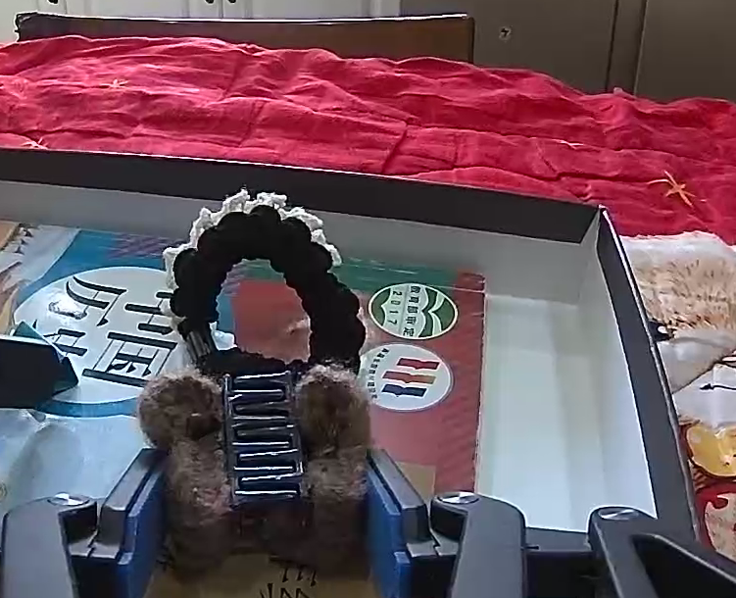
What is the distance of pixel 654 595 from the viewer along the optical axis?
0.230 ft

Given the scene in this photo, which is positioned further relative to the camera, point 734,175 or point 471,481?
point 734,175

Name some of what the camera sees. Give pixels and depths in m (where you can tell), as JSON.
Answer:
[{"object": "scrunchie", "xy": [261, 272]}, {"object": "book cover", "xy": [94, 311], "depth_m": 0.234}]

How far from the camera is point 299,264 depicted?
0.17 metres

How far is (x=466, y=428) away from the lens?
0.20 meters

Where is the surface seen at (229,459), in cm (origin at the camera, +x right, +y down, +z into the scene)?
(-2.5, 3.0, 13.2)

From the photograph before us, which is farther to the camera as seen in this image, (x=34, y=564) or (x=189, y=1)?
(x=189, y=1)

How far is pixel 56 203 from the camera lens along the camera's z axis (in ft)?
0.90

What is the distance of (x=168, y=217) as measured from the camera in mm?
270

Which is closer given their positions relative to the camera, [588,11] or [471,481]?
[471,481]

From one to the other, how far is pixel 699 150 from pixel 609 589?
0.40m

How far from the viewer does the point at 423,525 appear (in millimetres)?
105

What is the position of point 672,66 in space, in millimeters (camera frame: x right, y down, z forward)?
(567, -415, 1205)

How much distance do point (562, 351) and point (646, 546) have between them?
0.15m

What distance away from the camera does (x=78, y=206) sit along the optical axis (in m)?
0.27

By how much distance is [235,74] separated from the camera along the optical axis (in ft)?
1.52

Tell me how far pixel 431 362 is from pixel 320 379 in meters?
0.08

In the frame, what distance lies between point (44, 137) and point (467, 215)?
263 mm
